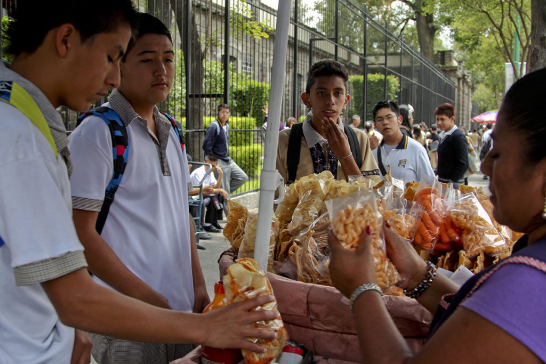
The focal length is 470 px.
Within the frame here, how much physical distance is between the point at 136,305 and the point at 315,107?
7.23 feet

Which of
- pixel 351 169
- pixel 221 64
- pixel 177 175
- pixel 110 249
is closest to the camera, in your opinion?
pixel 110 249

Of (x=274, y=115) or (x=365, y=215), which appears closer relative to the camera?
(x=365, y=215)

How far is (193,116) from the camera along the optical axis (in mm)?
9055

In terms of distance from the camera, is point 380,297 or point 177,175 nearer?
point 380,297

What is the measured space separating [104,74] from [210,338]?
2.59ft

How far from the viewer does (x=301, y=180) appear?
2.23 metres

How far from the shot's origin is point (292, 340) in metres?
1.75

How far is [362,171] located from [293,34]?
8713 mm

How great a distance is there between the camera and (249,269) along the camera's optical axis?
149cm

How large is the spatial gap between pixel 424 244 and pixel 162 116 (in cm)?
128

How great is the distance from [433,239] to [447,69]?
39.6 meters

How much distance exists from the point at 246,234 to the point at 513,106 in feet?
3.94

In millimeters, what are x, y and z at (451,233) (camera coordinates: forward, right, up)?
(2070, 782, -225)

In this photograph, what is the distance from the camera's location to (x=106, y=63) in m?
1.31

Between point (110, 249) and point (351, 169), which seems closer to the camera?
point (110, 249)

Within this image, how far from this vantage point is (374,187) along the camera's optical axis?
89.7 inches

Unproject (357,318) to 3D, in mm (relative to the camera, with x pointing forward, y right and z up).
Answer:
(1212, 217, -352)

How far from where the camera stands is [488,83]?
5450cm

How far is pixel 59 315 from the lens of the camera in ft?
3.72

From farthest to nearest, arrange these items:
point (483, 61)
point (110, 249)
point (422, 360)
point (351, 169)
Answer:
point (483, 61), point (351, 169), point (110, 249), point (422, 360)

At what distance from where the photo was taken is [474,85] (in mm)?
65875

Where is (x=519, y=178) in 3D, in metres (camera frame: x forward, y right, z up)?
(1.08, 0.56, 0.01)
